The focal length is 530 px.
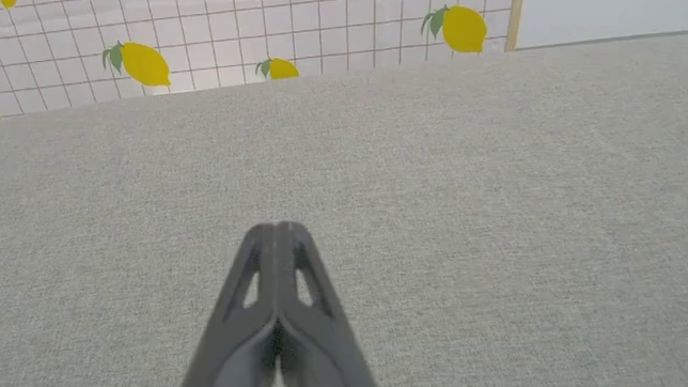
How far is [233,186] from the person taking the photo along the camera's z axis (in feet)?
1.03

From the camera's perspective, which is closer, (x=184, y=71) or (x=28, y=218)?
(x=28, y=218)

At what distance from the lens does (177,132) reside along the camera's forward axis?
1.248ft

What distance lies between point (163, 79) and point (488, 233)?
2.572 feet

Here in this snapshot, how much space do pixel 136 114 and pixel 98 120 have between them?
32 mm

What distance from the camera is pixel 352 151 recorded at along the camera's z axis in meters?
0.34

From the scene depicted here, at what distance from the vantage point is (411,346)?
0.741ft

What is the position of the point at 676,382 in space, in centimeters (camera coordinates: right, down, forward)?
(12.6, 7.2, 21.6)

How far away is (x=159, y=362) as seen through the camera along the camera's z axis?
21.9 cm

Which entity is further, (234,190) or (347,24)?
(347,24)

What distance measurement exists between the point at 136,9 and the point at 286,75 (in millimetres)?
285

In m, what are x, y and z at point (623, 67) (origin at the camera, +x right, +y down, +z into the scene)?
(0.213, -0.097, 0.439)

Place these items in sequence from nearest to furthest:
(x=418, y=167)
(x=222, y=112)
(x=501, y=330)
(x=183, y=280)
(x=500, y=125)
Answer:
(x=501, y=330) < (x=183, y=280) < (x=418, y=167) < (x=500, y=125) < (x=222, y=112)

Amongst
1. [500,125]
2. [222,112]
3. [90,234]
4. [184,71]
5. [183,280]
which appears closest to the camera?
[183,280]

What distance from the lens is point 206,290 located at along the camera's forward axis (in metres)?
0.25

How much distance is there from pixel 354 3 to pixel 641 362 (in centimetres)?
79.1

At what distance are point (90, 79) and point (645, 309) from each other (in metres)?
0.91

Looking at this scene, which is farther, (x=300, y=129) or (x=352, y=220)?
(x=300, y=129)

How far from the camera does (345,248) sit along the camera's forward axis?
0.882 ft

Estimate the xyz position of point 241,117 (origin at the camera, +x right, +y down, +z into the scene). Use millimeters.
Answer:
(-79, -60, 396)

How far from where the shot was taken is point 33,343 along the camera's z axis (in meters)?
0.23

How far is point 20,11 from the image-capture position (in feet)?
2.63

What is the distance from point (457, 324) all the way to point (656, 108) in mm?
240
